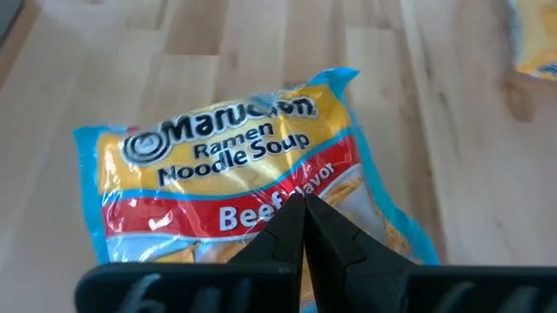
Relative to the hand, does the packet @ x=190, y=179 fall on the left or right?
Confirmed: left.

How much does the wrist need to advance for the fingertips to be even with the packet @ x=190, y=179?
About 1.2 cm.

